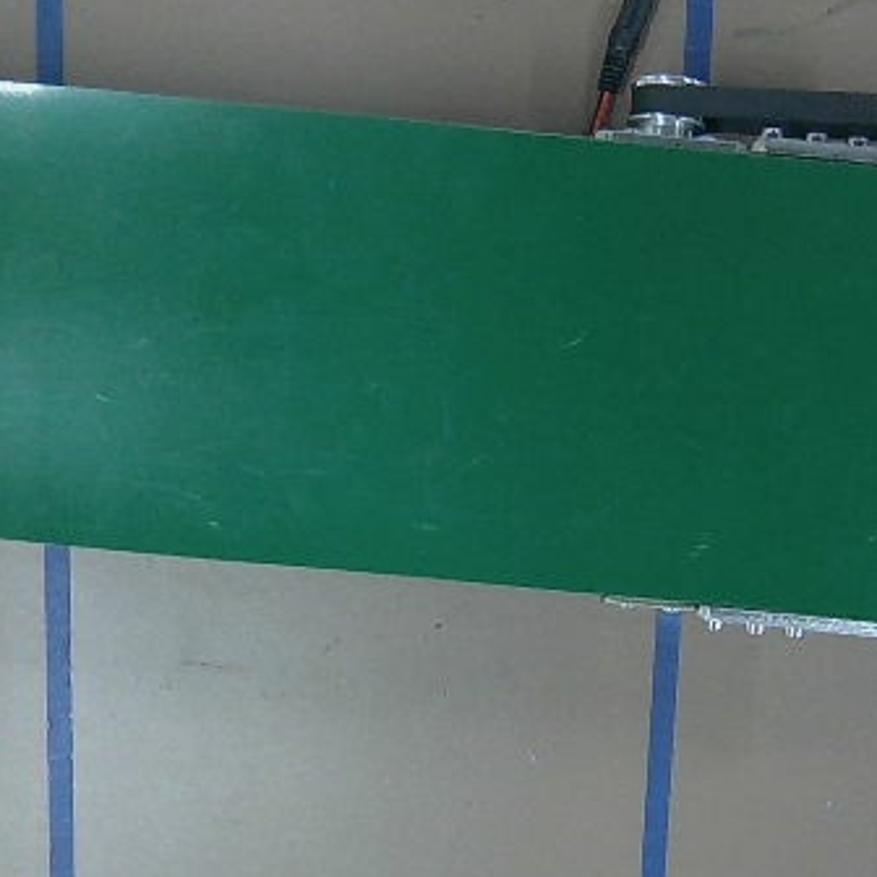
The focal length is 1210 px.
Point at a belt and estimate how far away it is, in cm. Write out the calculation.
Location: (306, 338)
Opposite edges: (298, 564), (335, 117)
Span in pixels = √((335 − 298)² + (564 − 117)²) = 449 px
Physical span ≈ 14.8 cm
Depth = focal length × physical span ÷ span in pixels = 1210 × 14.8 ÷ 449 = 39.9 cm
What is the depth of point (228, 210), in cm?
39.6
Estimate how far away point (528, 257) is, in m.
0.398
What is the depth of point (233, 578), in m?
0.479
